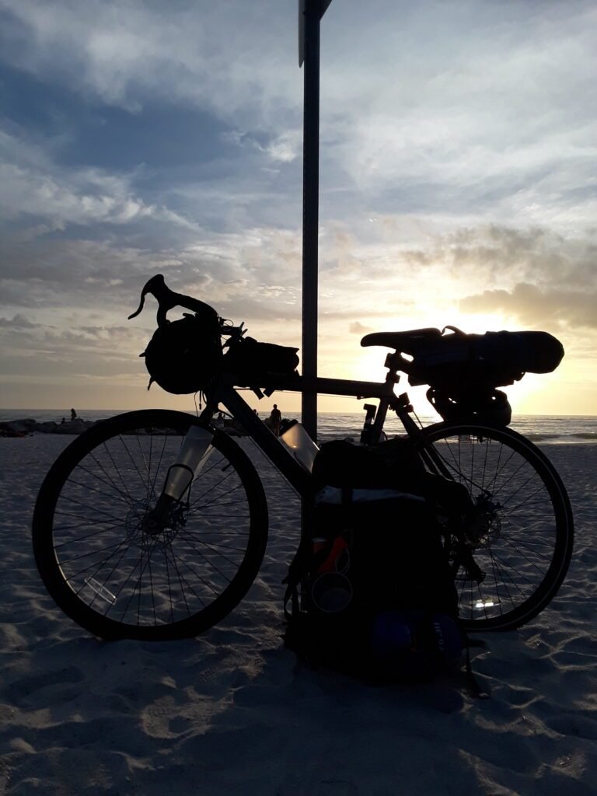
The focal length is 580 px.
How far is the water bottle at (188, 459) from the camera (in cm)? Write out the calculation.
Endpoints: (205, 429), (168, 497)
True size ≈ 39.0 cm
Size in the image = √((205 - 168)² + (497 - 429)²) = 77 px
Depth = focal length · true size / size in the image = 580 · 39.0 / 77 = 293.8 cm
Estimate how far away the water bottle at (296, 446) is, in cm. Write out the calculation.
Endpoints: (281, 430), (312, 469)
True size ≈ 26.0 cm
Size in the image = √((312 - 281)² + (469 - 430)²) = 50 px
Depth = focal length · true size / size in the image = 580 · 26.0 / 50 = 301.6 cm
